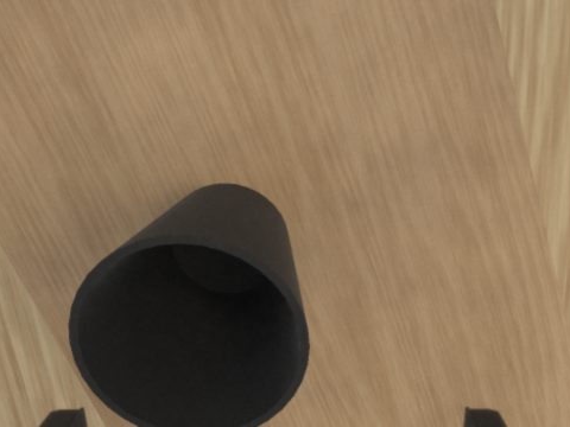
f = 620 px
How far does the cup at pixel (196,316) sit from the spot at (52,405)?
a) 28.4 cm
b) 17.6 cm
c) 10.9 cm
c

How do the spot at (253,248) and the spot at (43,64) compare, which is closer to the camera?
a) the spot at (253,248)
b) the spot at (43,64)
a

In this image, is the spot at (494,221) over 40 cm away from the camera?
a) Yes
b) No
b

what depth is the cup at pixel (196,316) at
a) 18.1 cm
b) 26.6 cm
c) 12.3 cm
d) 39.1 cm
b

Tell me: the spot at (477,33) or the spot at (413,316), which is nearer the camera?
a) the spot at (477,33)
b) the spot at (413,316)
a

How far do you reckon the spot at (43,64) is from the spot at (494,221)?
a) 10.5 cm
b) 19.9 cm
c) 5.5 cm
b

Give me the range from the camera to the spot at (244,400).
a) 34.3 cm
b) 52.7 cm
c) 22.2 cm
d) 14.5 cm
c

